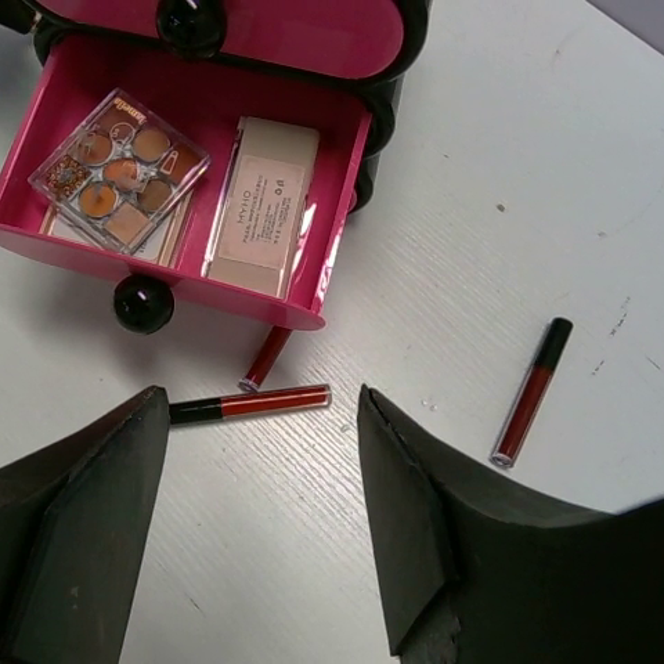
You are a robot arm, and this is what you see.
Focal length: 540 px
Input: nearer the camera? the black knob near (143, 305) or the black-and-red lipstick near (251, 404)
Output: the black knob
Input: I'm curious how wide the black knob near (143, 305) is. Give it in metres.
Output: 0.028 m
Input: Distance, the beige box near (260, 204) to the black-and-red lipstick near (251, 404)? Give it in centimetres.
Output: 11.5 cm
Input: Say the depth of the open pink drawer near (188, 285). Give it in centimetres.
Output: 26.5 cm
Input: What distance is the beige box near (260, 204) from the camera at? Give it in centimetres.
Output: 28.9 cm
